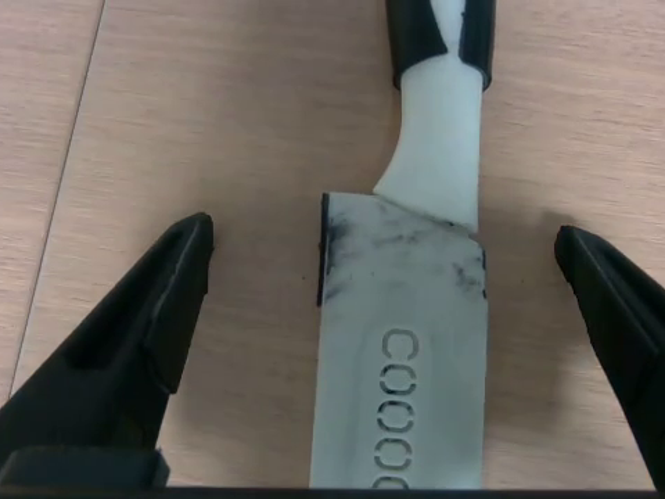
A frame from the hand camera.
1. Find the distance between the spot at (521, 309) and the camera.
13.4 cm
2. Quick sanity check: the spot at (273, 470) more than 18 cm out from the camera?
no
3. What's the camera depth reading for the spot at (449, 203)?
12.2 cm
